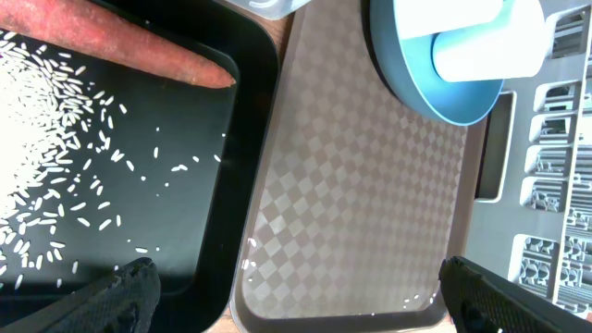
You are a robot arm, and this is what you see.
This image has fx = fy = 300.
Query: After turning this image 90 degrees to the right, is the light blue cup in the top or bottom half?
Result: bottom
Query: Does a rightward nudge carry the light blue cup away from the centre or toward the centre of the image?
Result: away from the centre
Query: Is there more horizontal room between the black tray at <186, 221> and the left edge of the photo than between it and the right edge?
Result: no
